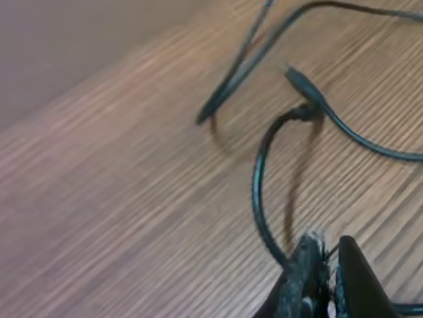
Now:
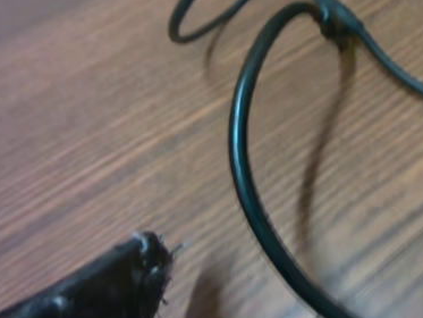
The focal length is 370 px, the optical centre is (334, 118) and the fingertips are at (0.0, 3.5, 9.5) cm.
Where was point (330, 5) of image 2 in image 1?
[301, 85]
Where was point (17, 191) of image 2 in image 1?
[93, 240]
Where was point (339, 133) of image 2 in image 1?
[317, 175]
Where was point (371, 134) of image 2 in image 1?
[338, 175]
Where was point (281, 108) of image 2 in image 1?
[276, 161]
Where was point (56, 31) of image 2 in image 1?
[77, 104]
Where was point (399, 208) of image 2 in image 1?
[359, 221]
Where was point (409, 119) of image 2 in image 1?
[360, 163]
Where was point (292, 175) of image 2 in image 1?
[283, 204]
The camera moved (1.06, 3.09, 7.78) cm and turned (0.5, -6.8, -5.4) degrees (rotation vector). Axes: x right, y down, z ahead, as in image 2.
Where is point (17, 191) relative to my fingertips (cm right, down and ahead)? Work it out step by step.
Same point in image 1: (93, 240)
Lens distortion: small
Corrected for the turn = (93, 240) rotated by (-0.5, 6.8, 5.4) degrees = (141, 215)
Shift in x = 141 - 17 = 124 px
Pixels from centre = 141 - 334 = -193 px
Depth = (focal length × move right - pixels from centre × move ahead) / shift = (370 × 1.06 - (-193) × 7.78) / 124 = (392.2 - (-1501.54)) / 124 = 1893.74 / 124 = 15.3 cm
Right of the camera ≈ -13.3 cm
Down from the camera ≈ 3.0 cm
From the fingertips = (right, down, depth) - fingertips = (-13.3, 3.0, 15.3) - (0.0, 3.5, 9.5) = (-13.3, -0.5, 5.8) cm
If I closed now, would that point be between the fingertips? no
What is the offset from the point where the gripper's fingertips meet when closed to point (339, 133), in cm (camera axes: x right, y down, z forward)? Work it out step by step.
Same point in image 1: (317, 175)
Lens distortion: small
Corrected for the turn = (317, 175) rotated by (-0.5, 6.8, 5.4) degrees = (355, 179)
Shift in y = 179 - 133 = 46 px
Pixels from centre = 179 - 118 = 61 px
Depth = (focal length × move down - pixels from centre × move ahead) / shift = (370 × 3.09 - 61 × 7.78) / 46 = (1143.3 - 474.58) / 46 = 668.72 / 46 = 14.5 cm
Right of the camera = (x - centre x) × depth / focal length = (339 - 334) × 14.5 / 370 = 0.2 cm
Down from the camera = (y - centre y) × depth / focal length = (133 - 118) × 14.5 / 370 = 0.6 cm
From the fingertips = (right, down, depth) - fingertips = (0.2, 0.6, 14.5) - (0.0, 3.5, 9.5) = (0.2, -2.9, 5.0) cm
If I closed now, would that point be between the fingertips? no
